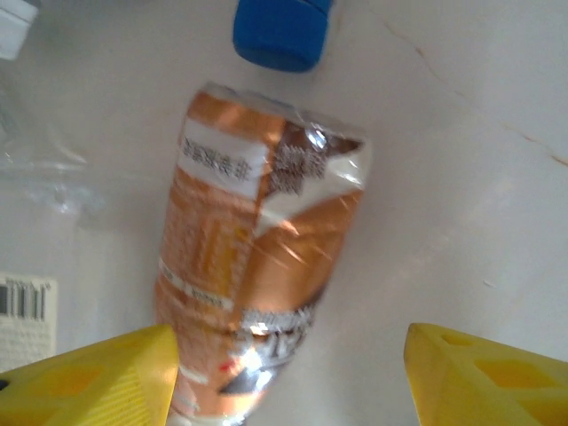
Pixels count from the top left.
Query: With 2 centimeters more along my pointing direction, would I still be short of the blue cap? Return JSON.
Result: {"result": true}
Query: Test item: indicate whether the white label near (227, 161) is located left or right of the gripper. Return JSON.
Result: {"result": "left"}
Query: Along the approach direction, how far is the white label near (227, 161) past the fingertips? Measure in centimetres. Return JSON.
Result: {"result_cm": 1.4}
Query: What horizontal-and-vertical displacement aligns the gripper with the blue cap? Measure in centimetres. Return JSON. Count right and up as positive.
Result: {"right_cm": -0.4, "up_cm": 7.5}
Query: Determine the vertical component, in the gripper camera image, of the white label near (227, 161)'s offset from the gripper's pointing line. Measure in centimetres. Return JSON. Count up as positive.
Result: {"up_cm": 4.6}
